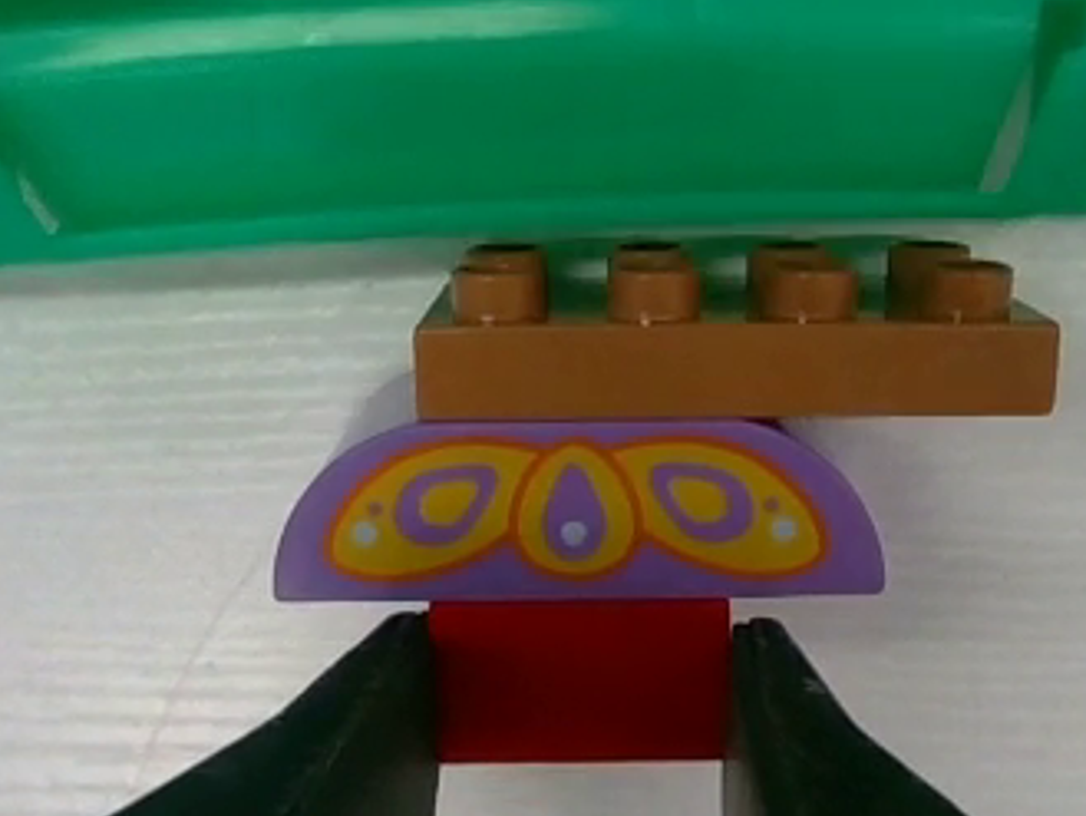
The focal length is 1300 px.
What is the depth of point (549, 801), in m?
0.172
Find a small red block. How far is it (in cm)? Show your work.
Position in the image: (579, 688)
Edges: (579, 602), (579, 761)
Size in the image = 761 − 602 = 159 px
Real size ≈ 1.8 cm
Distance from the camera = focal length × real size / size in the image = 1300 × 1.8 / 159 = 14.7 cm
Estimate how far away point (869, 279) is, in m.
0.141
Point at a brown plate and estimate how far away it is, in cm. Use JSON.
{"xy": [734, 361], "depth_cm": 12.4}
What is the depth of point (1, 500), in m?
0.160
